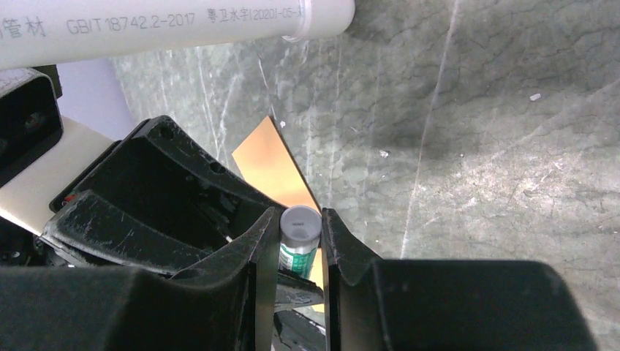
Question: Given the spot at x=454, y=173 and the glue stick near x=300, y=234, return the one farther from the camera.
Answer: spot at x=454, y=173

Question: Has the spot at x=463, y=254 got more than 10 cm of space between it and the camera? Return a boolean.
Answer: true

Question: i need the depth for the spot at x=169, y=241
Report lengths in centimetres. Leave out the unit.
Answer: 14.6

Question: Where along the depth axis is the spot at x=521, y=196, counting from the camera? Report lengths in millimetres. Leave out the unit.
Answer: 171

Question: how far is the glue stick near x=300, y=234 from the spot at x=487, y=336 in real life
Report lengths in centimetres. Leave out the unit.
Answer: 11.8

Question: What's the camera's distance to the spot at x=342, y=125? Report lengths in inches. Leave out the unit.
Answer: 9.7

